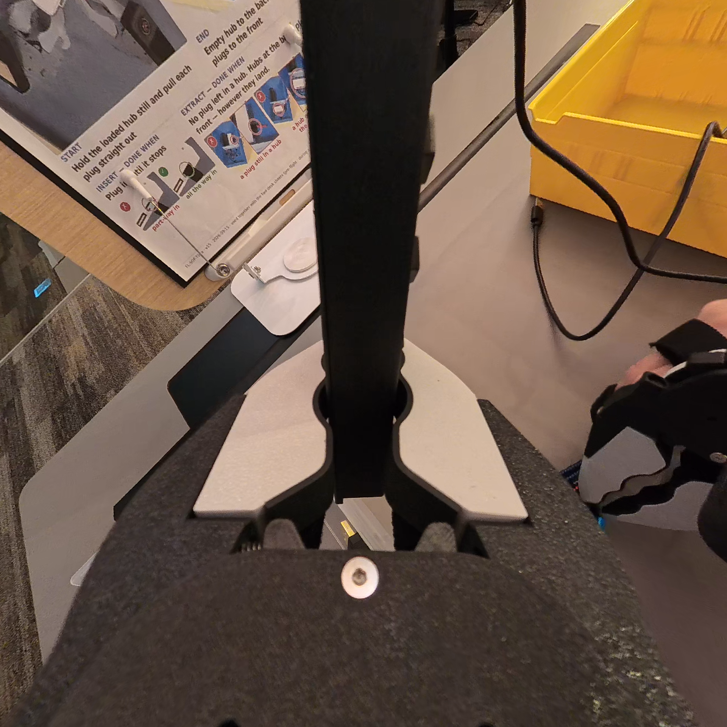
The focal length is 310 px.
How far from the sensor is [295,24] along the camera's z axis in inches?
9.94

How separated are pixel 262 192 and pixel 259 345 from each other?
0.647 ft

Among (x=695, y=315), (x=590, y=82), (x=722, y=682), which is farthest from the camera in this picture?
(x=590, y=82)

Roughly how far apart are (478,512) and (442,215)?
1.384 ft

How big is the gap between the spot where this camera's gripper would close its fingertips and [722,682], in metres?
0.311

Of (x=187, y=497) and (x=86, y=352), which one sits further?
(x=86, y=352)

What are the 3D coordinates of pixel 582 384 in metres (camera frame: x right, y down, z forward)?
(0.200, 0.019, 0.279)

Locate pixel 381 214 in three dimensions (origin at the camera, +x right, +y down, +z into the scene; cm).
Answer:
(0.3, -2.9, 6.0)

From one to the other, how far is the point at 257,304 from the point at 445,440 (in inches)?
16.60

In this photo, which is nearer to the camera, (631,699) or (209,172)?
(631,699)

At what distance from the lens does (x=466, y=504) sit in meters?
0.064

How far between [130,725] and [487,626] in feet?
0.152

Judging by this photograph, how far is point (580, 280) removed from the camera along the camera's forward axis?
1.040 feet

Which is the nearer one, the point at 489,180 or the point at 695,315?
the point at 695,315

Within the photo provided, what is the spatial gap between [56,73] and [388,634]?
0.346 m

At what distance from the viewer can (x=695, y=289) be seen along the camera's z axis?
0.919 feet

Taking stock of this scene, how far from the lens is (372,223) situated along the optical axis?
0.061 metres

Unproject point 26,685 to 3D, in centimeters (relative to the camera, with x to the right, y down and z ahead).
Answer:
(-124.5, 118.9, 112.7)

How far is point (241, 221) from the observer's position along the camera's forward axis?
28.2 centimetres

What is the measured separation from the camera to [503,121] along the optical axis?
441mm

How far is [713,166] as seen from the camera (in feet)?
0.767

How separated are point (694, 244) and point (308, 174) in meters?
0.373

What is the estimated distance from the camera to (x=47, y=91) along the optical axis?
0.202 metres

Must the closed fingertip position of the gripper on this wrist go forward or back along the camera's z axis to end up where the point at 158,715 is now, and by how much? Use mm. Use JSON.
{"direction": "back", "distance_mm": 107}

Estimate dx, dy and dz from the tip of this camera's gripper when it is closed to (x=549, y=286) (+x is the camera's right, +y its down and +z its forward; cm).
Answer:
(19.8, -7.3, 18.0)

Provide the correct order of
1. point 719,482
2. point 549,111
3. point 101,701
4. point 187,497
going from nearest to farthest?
point 101,701 < point 187,497 < point 719,482 < point 549,111

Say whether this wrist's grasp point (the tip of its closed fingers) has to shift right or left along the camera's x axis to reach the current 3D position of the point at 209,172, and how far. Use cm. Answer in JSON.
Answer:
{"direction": "left", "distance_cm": 13.1}
